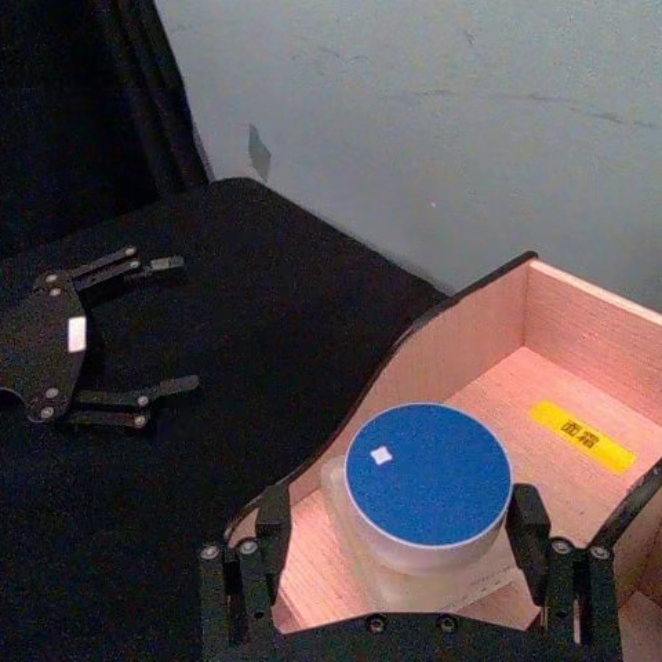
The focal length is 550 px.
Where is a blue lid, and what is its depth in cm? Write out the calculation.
Location: (428, 476)
Edge pixels: (345, 475), (510, 475)
Size in pixels = 510 - 345 = 165 px
Real size ≈ 4.6 cm
Depth = focal length × real size / size in pixels = 550 × 4.6 / 165 = 15.3 cm
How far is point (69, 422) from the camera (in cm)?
25.0
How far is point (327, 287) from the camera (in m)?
0.520
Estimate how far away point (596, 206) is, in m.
0.322
